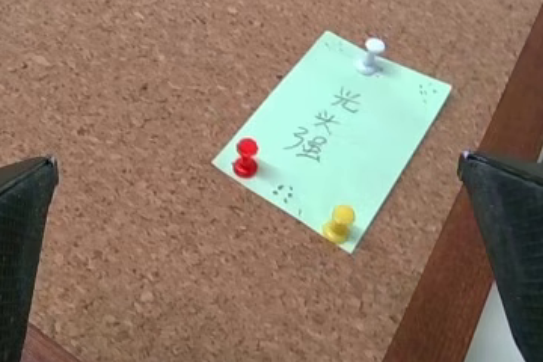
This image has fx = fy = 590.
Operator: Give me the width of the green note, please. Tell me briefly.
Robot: The estimated width of the green note is 5.0 centimetres.
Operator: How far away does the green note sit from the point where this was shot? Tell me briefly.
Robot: From the viewpoint of this photo, the green note is 19.5 centimetres away.
